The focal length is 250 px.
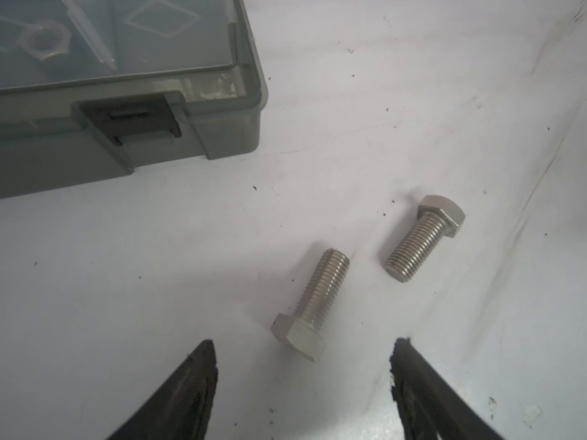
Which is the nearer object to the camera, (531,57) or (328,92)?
(328,92)

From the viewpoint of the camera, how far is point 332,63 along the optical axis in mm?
178

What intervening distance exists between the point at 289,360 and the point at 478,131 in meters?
0.200

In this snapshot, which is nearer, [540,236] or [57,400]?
[57,400]

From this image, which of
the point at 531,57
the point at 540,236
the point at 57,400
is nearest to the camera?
the point at 57,400

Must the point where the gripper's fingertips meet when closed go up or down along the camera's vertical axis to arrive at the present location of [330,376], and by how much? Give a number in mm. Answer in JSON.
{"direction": "down", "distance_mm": 26}

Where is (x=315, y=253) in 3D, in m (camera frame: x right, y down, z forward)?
(0.013, 0.018, 0.142)

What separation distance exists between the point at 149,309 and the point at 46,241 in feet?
0.199

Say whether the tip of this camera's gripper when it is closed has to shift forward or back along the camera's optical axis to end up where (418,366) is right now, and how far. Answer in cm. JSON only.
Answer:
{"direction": "back", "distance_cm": 1.9}

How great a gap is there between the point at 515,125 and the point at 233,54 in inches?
8.53

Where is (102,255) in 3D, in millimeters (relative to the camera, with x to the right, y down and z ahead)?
(-96, 16, 130)

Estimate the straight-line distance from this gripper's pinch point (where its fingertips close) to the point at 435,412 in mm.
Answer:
45

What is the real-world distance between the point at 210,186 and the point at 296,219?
0.053 meters

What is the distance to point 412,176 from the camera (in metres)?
0.163

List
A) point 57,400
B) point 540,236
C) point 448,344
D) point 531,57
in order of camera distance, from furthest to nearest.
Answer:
1. point 531,57
2. point 540,236
3. point 448,344
4. point 57,400

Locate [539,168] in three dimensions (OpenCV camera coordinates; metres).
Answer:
(0.187, -0.036, 0.178)

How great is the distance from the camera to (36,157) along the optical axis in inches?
4.06

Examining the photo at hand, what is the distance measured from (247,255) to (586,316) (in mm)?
218

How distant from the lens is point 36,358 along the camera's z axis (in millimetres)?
117

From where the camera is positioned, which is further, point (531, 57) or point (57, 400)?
point (531, 57)

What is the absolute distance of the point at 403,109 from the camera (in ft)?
0.576

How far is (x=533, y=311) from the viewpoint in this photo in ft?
0.489

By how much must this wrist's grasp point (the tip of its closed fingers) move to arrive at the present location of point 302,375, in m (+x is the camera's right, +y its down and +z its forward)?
(0.001, 0.025, 0.031)

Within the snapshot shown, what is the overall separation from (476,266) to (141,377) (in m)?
0.193

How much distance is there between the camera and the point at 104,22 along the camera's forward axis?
0.402 feet

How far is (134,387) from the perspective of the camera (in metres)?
0.118

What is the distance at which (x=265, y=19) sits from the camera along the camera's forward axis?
7.12 inches
